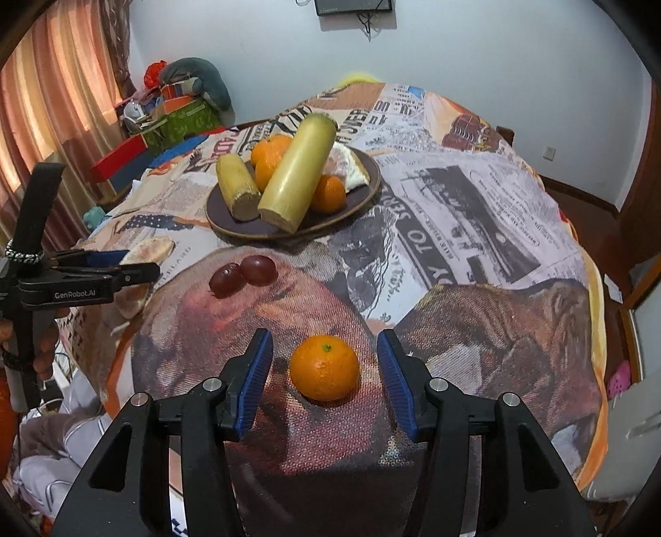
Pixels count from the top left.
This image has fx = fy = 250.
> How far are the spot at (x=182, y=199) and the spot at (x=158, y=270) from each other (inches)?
Roughly 5.4 in in a straight line.
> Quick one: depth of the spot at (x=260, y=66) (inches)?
That's 45.8 in.
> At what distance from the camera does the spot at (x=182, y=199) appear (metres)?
About 0.290 m from the camera.
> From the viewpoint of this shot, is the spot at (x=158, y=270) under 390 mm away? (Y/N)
Y
